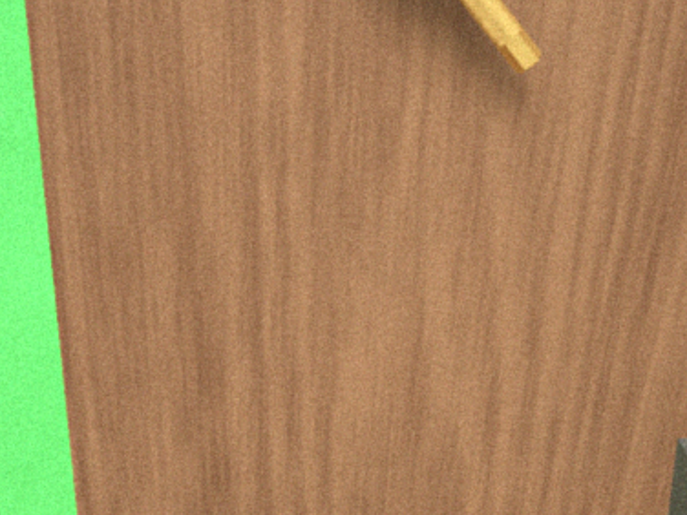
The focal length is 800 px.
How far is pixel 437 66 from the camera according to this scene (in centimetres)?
23.6

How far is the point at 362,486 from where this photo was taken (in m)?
0.293

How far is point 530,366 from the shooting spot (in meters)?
0.273

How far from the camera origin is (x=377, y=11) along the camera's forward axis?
9.09 inches

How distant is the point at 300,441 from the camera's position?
0.938 feet

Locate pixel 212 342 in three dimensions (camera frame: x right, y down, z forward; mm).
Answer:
(-44, 29, 272)

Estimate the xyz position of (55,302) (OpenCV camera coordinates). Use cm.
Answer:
(-9.3, 1.5, 26.8)

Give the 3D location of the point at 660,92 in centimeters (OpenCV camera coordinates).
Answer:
(9.6, -5.0, 23.7)

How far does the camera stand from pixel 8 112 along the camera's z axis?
0.245 metres

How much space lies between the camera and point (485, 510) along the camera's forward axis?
0.296 m

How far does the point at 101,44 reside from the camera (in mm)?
237

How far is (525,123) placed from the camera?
242 millimetres
